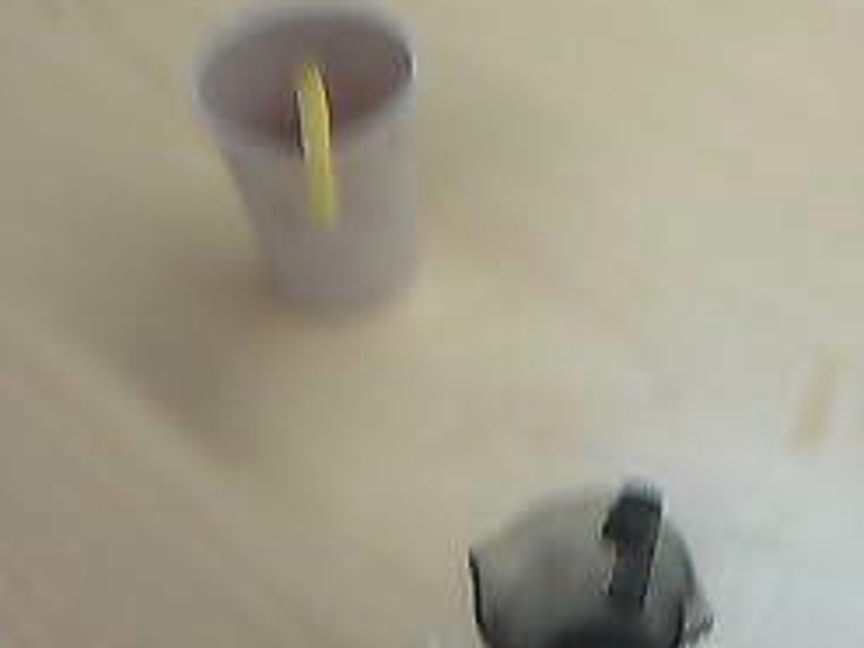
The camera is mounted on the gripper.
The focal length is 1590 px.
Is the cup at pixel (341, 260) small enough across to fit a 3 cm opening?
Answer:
no
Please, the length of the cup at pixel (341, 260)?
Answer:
approx. 10.7 cm
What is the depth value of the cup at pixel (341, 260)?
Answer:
approx. 54.7 cm
